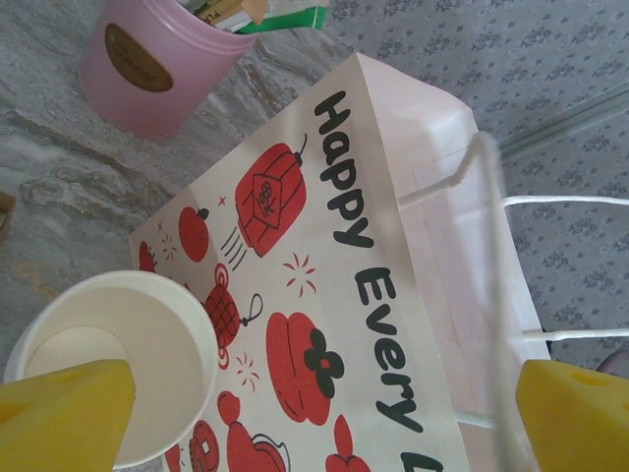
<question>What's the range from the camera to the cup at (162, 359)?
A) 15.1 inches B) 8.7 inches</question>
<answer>B</answer>
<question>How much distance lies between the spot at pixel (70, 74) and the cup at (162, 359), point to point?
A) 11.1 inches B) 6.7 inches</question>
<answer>A</answer>
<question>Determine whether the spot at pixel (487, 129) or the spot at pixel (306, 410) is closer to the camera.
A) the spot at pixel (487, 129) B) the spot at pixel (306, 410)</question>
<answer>B</answer>
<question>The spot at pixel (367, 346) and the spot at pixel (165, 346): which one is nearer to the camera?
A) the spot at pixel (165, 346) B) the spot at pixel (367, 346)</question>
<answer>B</answer>
